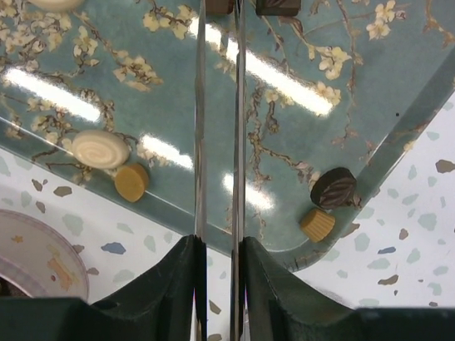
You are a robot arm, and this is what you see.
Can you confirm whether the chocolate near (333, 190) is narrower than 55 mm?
yes
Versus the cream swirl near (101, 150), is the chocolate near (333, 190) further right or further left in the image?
right
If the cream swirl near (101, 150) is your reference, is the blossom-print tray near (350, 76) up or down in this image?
up
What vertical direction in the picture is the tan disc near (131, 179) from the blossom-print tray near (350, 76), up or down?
down
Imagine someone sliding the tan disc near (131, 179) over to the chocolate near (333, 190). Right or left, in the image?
right
